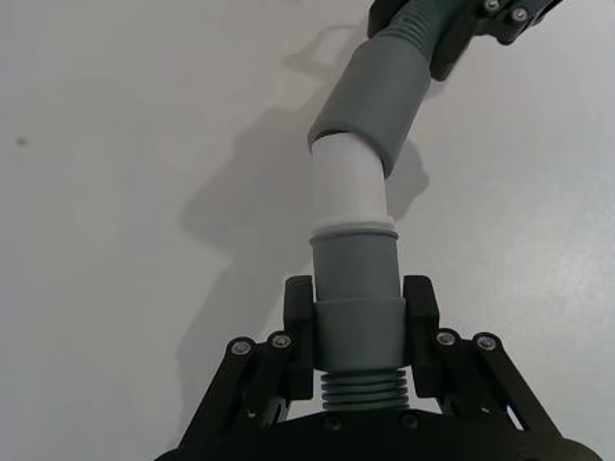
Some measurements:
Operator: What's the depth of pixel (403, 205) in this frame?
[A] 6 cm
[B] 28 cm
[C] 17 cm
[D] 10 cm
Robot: [B] 28 cm
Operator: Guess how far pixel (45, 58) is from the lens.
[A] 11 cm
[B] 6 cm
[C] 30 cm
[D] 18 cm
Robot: [C] 30 cm
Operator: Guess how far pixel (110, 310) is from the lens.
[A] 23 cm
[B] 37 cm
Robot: [A] 23 cm
